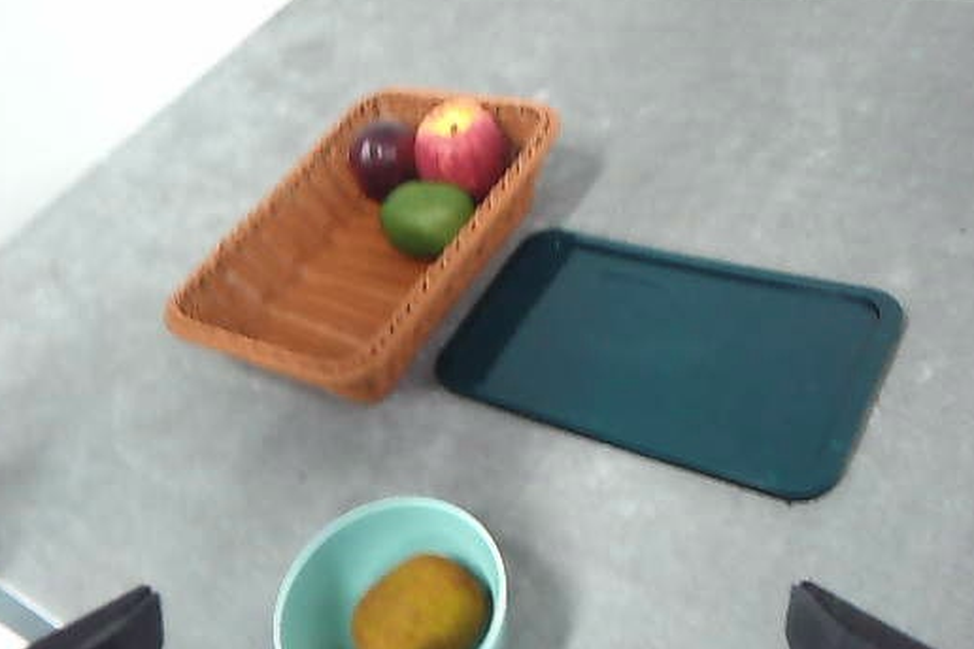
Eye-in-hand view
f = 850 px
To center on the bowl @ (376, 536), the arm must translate left.
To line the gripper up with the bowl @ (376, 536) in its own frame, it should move 5 cm to the left and 16 cm down.
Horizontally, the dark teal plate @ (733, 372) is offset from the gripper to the right.
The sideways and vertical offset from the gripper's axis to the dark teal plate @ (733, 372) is 16 cm to the right and 10 cm down.
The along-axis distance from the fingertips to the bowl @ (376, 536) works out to 31 cm.
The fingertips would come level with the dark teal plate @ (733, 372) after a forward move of 39 cm.
